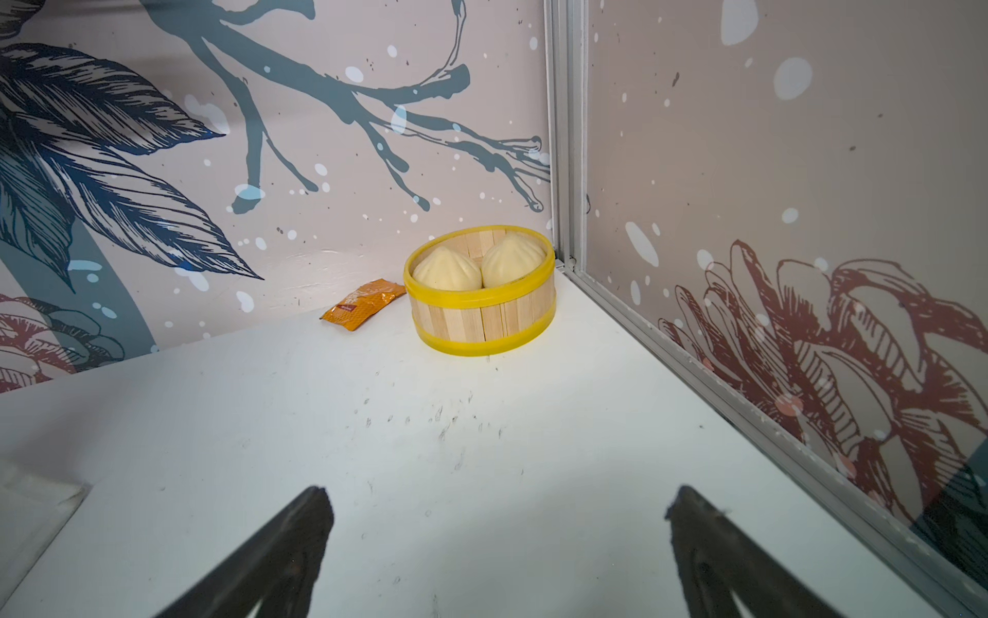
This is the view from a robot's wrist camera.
The orange sachet at 364,305: still ahead of the fingertips after they advance 70 centimeters in the direction they face? Return JSON. -> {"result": false}
What's the distance between the gripper's fingertips and the bamboo steamer at 482,320, in centimetres? Return JSON. -> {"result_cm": 23.5}
The orange sachet at 364,305 - right of the hand or not? Return JSON. -> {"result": false}
